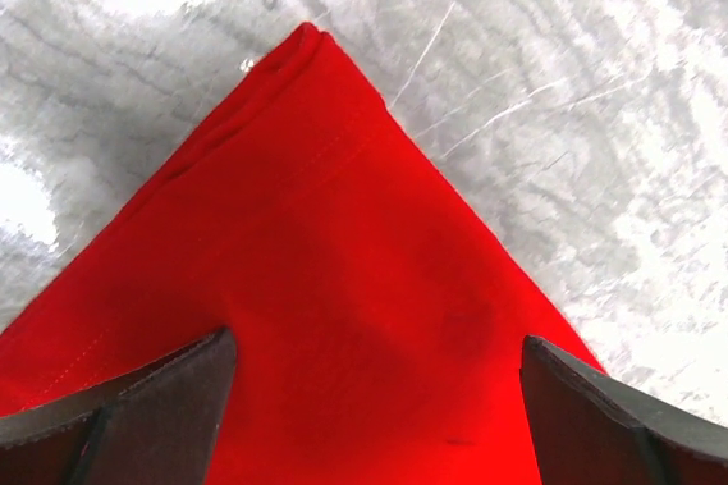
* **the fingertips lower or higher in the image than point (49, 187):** lower
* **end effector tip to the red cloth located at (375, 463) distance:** 2.3 inches
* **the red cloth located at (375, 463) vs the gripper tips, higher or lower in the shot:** lower
